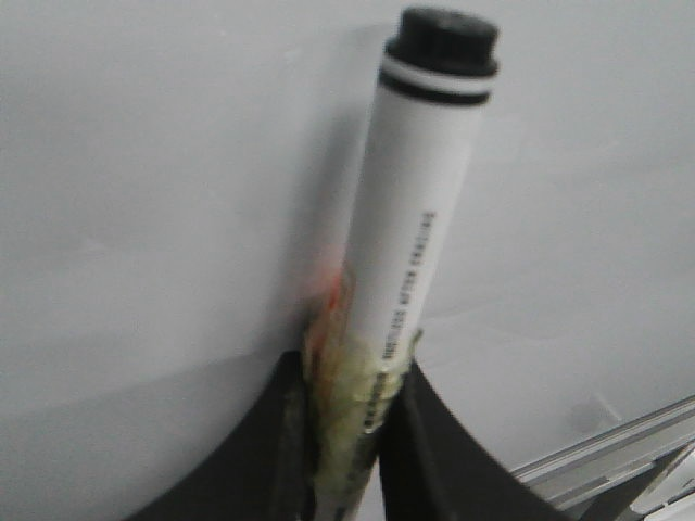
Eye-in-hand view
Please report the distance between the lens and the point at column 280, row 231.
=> Approximately 9.2 cm
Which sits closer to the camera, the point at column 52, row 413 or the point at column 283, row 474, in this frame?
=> The point at column 283, row 474
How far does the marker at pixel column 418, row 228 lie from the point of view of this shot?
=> Approximately 8.0 cm
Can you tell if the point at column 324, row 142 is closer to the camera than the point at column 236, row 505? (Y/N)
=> N
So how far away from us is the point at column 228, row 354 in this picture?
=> Approximately 10.5 cm
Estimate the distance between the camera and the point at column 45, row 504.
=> Approximately 10.9 cm
